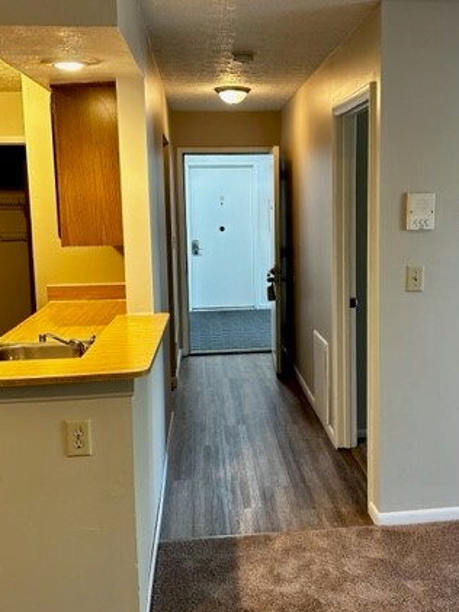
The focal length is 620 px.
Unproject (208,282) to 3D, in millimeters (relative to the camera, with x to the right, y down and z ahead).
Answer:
(-296, -342, 8949)

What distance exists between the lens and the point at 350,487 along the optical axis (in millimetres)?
3267

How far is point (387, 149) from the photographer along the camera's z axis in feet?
8.49

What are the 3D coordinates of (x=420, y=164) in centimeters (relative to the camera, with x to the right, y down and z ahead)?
(83, -61, 261)

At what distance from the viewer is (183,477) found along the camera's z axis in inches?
138

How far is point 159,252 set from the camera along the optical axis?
3.58 m

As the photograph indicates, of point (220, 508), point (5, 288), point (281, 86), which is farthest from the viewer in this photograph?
point (5, 288)

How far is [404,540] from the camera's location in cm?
273

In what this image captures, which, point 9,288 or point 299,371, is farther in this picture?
point 9,288

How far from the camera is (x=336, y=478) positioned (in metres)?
3.38

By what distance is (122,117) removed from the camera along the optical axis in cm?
281

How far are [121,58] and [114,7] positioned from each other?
467 millimetres

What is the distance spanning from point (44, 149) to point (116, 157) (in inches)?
51.3

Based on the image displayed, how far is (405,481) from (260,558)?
0.75 meters

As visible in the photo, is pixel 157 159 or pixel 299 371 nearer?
pixel 157 159

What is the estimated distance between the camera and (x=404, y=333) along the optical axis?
2722mm

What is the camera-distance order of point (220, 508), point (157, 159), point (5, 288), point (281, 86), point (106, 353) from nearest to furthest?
point (106, 353) → point (220, 508) → point (157, 159) → point (281, 86) → point (5, 288)

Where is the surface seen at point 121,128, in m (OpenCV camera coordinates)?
(-0.49, -0.81, 2.83)

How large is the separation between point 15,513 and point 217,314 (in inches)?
260

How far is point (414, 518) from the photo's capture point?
2.85 m

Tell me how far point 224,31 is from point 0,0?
4.56 feet

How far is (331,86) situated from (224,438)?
7.54 ft
